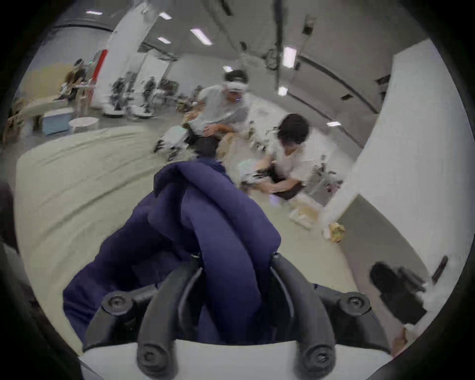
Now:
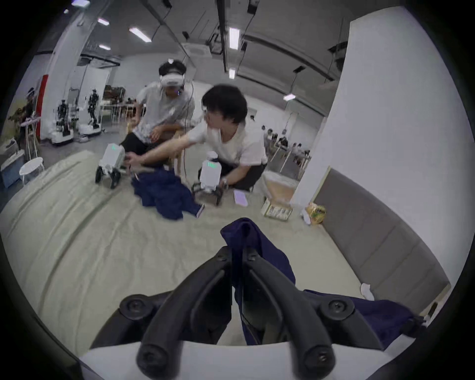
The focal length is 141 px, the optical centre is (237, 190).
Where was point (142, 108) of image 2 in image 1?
[201, 105]
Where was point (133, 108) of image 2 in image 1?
[184, 104]
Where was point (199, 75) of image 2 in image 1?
[251, 86]
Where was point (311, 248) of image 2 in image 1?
[325, 259]
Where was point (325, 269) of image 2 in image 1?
[334, 279]
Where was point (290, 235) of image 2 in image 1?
[310, 242]
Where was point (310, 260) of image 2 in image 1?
[323, 267]
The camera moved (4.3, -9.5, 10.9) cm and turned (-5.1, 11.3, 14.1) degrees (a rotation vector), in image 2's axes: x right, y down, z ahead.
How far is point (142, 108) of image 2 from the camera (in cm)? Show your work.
Match in image 1: (201, 105)
Lens distortion: too large to triangulate
Depth by eye ≈ 96.0 cm
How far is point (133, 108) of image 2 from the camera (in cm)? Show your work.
Match in image 1: (184, 104)
Lens distortion: too large to triangulate
Depth by eye ≈ 565.3 cm
